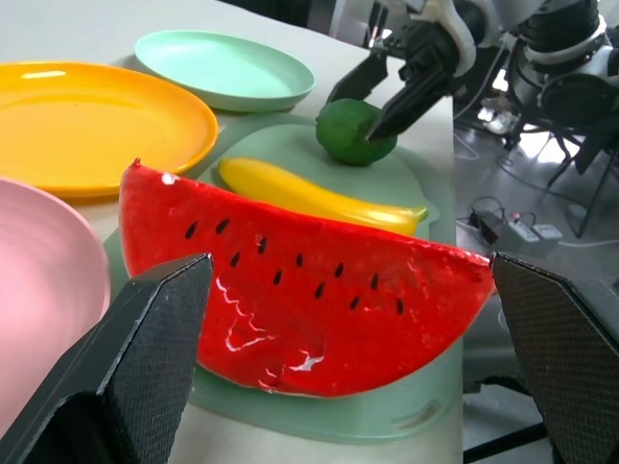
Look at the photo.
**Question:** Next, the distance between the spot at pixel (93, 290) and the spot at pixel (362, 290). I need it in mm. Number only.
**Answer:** 119

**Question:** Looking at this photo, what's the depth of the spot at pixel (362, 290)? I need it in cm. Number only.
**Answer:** 15.8

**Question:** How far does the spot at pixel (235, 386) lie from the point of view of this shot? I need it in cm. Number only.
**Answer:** 17.7

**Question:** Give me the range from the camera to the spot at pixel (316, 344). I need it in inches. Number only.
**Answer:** 6.4

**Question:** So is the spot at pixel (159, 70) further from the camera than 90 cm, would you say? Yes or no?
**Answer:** no

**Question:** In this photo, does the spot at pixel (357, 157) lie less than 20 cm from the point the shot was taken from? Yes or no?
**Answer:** no

